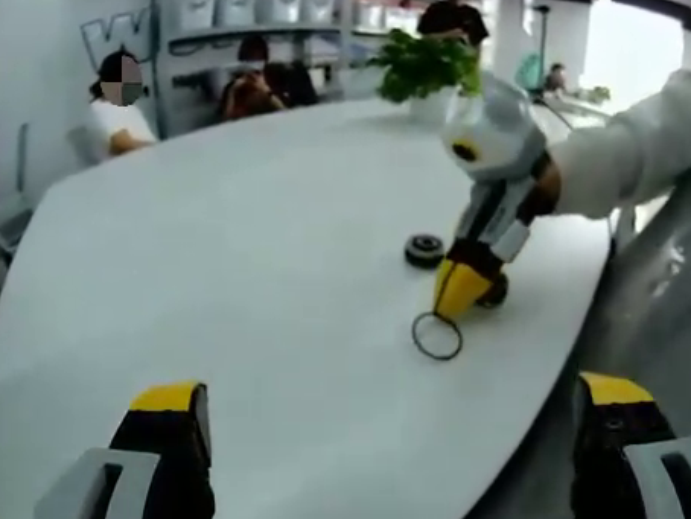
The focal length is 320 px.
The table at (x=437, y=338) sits 25.1 centimeters from the camera.
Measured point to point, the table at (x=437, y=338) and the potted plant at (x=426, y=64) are 79.7 centimeters apart.
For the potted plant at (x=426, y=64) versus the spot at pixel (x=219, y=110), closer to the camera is the potted plant at (x=426, y=64).
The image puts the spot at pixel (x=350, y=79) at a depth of 130.1 centimeters.
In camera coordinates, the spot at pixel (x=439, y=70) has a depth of 75.1 centimeters.
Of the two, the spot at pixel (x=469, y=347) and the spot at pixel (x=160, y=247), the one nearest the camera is the spot at pixel (x=469, y=347).
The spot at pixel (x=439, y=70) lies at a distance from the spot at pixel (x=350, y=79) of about 66.7 centimeters.
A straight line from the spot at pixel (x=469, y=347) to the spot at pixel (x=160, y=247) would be 38.2 centimeters long.
